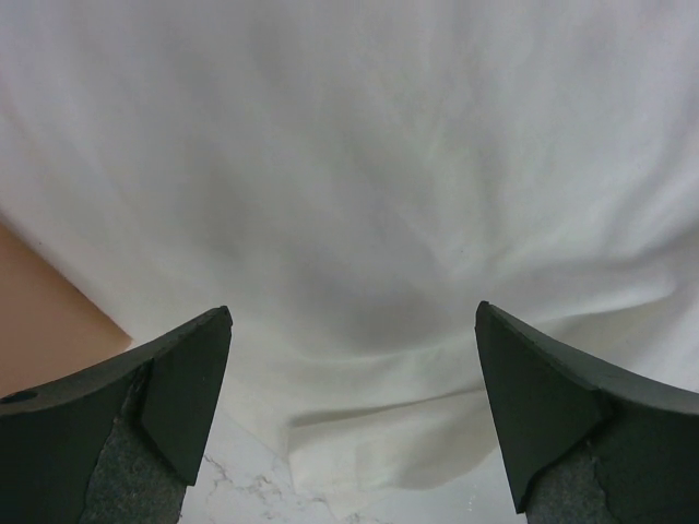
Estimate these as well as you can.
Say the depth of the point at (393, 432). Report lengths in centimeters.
The depth is 21.5 cm.
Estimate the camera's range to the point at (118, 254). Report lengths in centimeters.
The camera is 18.0 cm from the point at (118, 254).
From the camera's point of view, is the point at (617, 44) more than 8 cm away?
Yes
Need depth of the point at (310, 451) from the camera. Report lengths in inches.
Roughly 8.8 in.
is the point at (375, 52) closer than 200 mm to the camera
Yes
